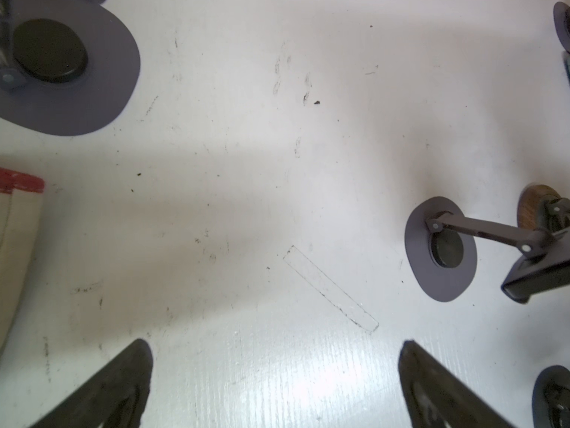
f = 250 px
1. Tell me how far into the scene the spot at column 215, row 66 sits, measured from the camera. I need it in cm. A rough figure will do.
That's 17 centimeters.
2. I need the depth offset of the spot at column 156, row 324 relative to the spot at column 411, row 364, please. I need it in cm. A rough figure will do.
It's 5 centimeters farther away.
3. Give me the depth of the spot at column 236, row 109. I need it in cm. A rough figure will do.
It's 18 centimeters away.
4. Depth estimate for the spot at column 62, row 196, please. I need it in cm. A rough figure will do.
Depth: 13 centimeters.
